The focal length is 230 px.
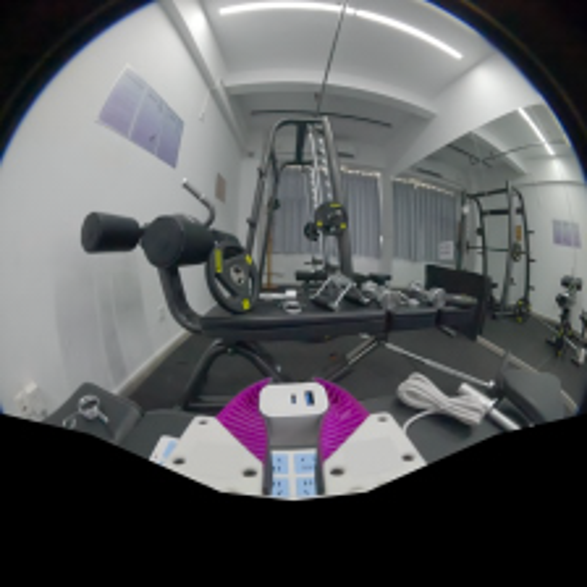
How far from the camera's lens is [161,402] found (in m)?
0.998

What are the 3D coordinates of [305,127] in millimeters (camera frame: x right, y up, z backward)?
(124, 1795, -2008)

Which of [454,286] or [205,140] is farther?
[454,286]

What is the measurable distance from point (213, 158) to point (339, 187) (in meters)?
1.476

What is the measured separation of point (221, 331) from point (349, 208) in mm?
4252

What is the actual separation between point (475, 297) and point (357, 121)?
10.884 ft

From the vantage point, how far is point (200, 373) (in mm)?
896

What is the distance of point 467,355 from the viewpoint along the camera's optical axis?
1.569 meters

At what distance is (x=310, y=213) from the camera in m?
4.247

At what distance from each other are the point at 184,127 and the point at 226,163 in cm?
138.0

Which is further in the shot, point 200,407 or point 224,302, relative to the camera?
point 200,407

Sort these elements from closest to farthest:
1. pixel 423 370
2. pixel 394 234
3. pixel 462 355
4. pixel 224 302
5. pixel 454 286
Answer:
pixel 224 302 → pixel 423 370 → pixel 462 355 → pixel 454 286 → pixel 394 234

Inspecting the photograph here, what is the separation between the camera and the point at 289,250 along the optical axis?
173.32 inches

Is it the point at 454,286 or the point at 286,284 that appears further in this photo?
the point at 286,284

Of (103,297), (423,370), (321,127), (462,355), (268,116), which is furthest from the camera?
(268,116)

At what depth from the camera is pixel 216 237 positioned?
0.855 metres

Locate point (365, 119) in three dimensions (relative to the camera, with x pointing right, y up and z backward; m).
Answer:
(1.207, 2.918, -2.876)

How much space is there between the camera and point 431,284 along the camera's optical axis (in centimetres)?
278.6

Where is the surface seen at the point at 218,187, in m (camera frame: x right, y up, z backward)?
(-0.935, 1.312, -2.541)

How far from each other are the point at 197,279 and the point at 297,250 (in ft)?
8.433

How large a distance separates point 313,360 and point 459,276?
1990mm

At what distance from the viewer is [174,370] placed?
134.9cm

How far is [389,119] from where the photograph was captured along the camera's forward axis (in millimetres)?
2739
